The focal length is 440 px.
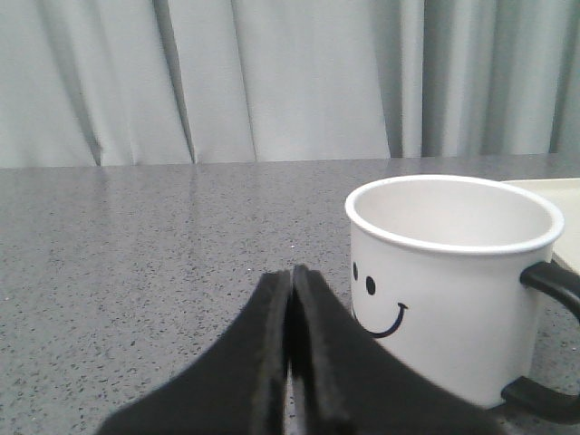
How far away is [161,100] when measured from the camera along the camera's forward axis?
1.928ft

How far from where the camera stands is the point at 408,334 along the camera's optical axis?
18.5 centimetres

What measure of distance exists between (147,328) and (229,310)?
0.162ft

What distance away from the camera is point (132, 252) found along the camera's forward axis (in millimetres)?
365

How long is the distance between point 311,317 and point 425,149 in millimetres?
586

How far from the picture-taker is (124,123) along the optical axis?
1.997ft

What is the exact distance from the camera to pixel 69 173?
1.983ft

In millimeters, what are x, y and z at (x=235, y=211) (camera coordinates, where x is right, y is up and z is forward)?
(-56, -14, 444)

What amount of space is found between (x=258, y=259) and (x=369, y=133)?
0.324m

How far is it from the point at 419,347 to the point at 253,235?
222 millimetres

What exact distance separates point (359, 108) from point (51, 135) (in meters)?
0.423

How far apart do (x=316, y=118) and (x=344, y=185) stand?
13.7 centimetres

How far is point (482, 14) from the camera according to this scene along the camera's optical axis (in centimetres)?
56.7

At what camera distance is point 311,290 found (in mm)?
106

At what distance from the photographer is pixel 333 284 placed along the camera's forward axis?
0.997 feet

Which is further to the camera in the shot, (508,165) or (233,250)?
(508,165)

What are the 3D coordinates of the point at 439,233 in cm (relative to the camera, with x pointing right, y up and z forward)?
(8.3, -2.0, 24.8)

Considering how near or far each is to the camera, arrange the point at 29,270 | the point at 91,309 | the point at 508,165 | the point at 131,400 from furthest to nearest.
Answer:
the point at 508,165 → the point at 29,270 → the point at 91,309 → the point at 131,400

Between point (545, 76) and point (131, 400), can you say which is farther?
point (545, 76)

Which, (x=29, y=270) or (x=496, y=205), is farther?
(x=29, y=270)

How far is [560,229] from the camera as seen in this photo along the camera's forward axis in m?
0.176

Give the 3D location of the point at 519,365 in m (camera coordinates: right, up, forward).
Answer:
(0.096, -0.071, 0.188)

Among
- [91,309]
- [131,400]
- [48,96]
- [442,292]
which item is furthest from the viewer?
[48,96]
